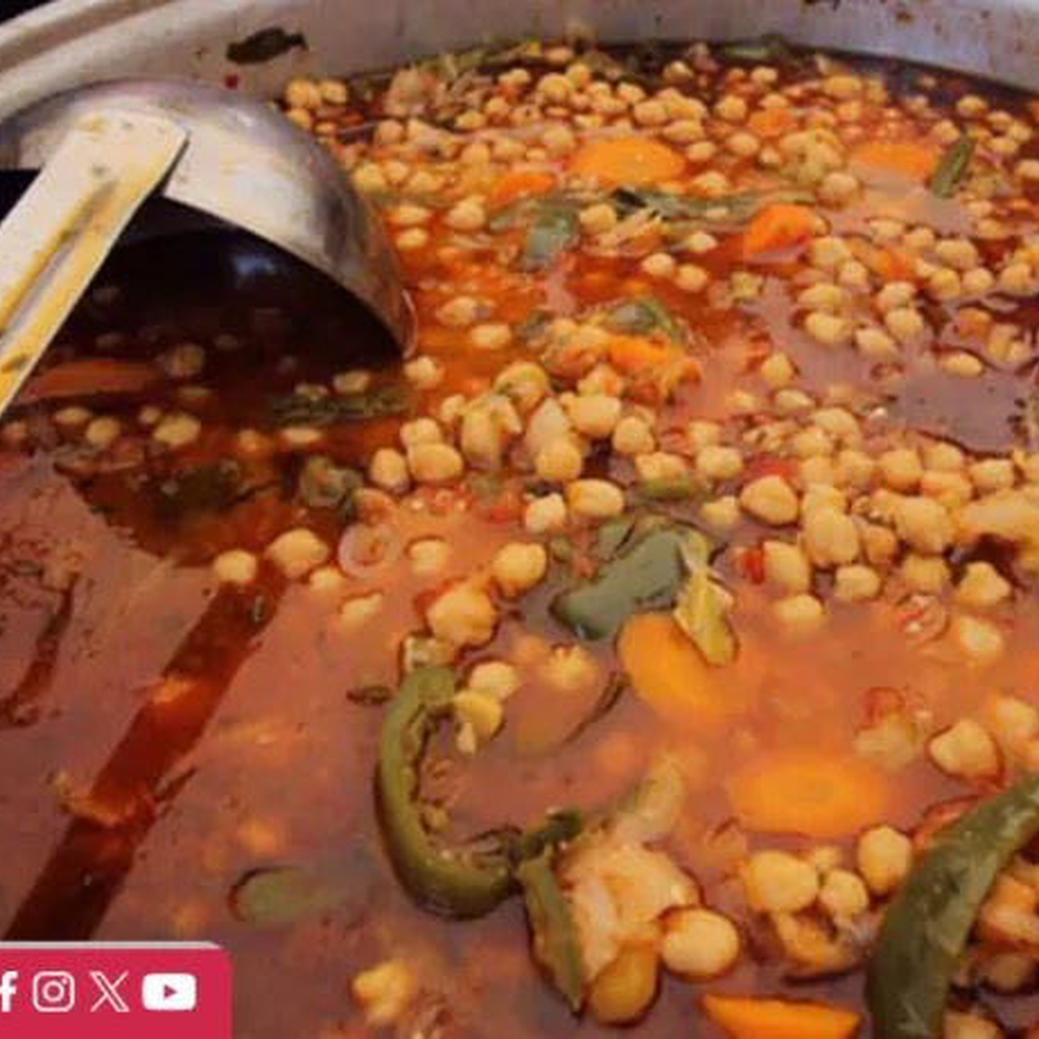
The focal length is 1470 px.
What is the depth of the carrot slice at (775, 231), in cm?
39.9
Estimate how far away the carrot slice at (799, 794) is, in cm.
26.8
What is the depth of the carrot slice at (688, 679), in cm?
28.6
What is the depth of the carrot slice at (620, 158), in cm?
43.3
